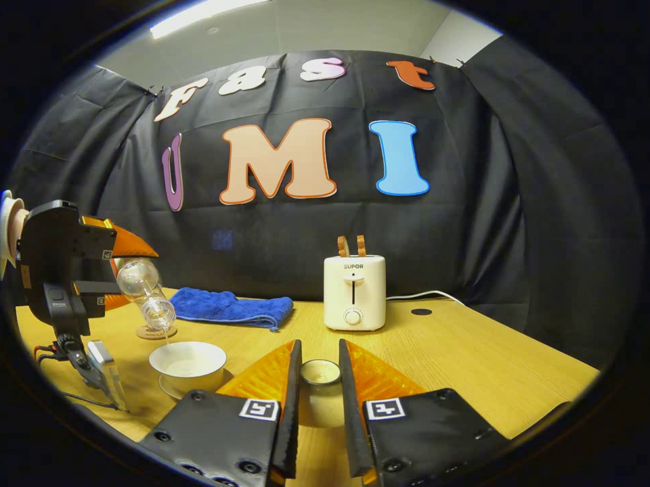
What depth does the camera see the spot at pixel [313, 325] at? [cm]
47.0
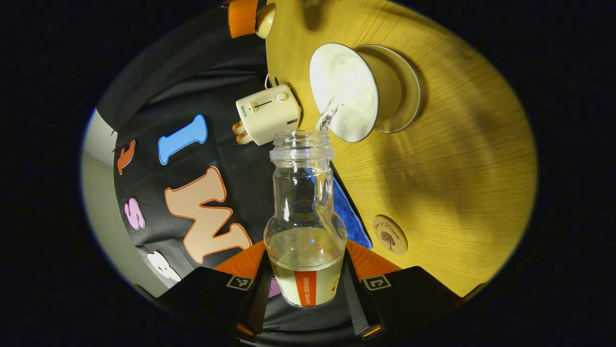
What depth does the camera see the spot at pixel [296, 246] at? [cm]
8.4
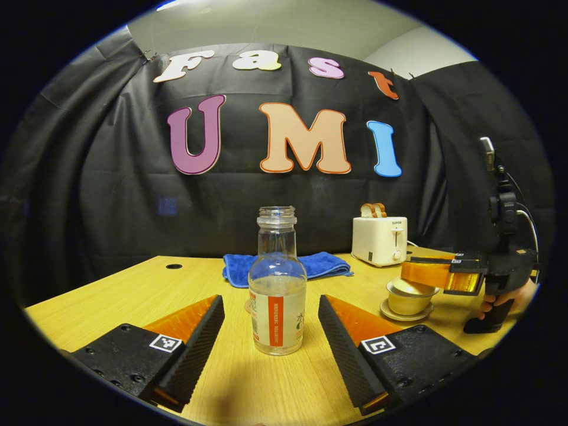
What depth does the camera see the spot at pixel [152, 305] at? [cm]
24.4
